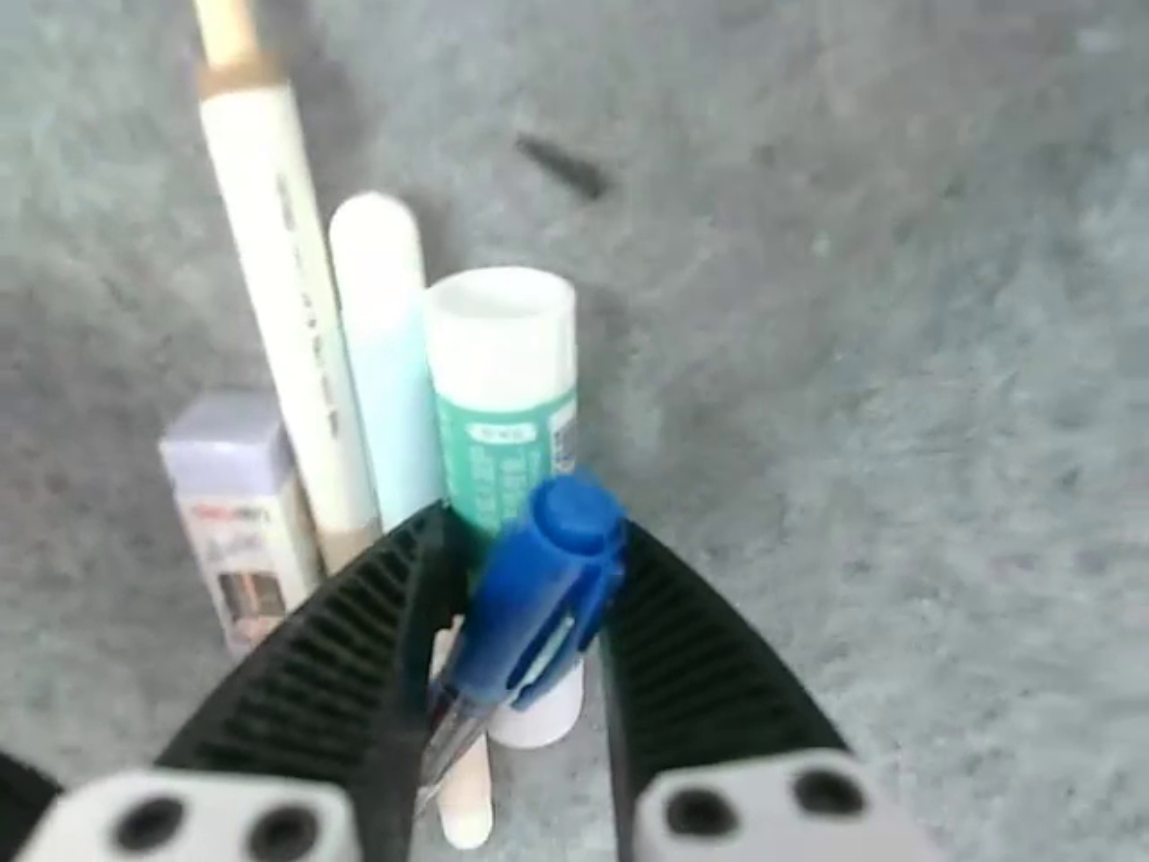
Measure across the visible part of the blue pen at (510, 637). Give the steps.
Actual size ~ 1.6 cm
Opposite edges: (465, 614), (570, 669)
Size in the image = sqrt((570 - 465)**2 + (669 - 614)**2) = 119 px
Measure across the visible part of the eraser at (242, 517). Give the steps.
Actual size ~ 1.9 cm
Opposite edges: (187, 535), (303, 498)
Size in the image = sqrt((303 - 187)**2 + (535 - 498)**2) = 122 px
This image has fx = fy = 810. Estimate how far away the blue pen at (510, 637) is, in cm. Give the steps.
Distance from the camera = focal length * actual size / size in the image = 810 * 1.6 / 119 = 10.9 cm
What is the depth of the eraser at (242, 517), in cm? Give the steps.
Distance from the camera = focal length * actual size / size in the image = 810 * 1.9 / 122 = 12.6 cm
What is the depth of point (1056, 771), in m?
0.162
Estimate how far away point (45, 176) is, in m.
0.105
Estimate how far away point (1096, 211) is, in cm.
10.2
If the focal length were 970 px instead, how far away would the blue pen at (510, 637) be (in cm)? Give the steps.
Distance from the camera = focal length * actual size / size in the image = 970 * 1.6 / 119 = 13.0 cm
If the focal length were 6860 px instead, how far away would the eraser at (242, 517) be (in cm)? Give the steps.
Distance from the camera = focal length * actual size / size in the image = 6860 * 1.9 / 122 = 106.8 cm
